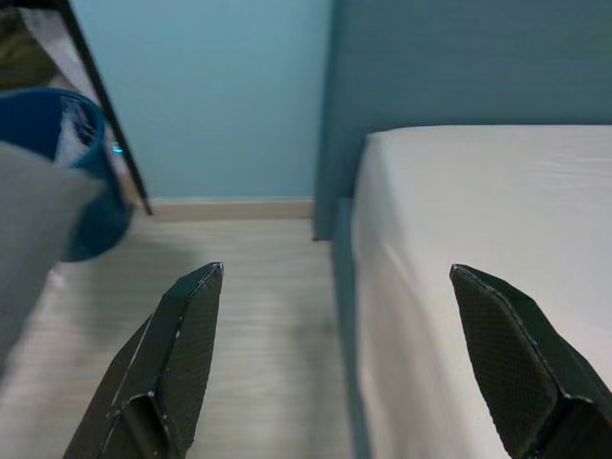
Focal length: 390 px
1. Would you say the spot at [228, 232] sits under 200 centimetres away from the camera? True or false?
true
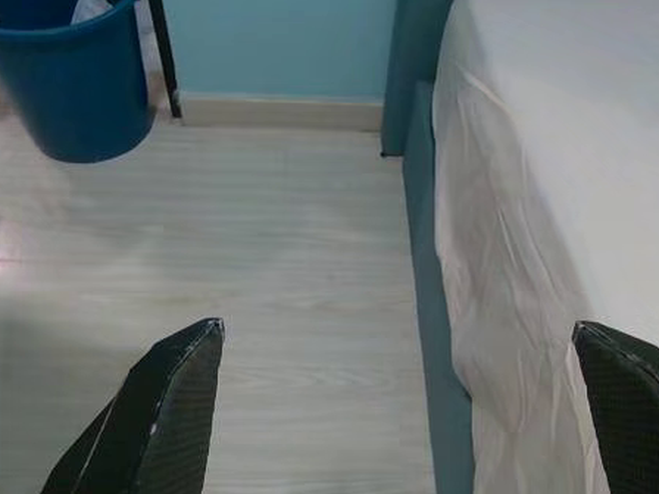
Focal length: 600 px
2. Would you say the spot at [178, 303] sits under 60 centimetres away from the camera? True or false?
false
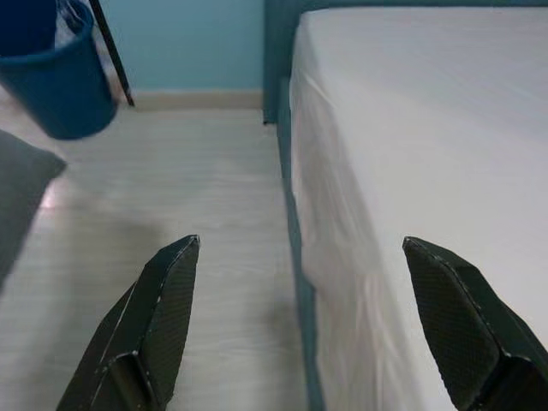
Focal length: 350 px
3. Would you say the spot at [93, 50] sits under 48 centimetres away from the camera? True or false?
false
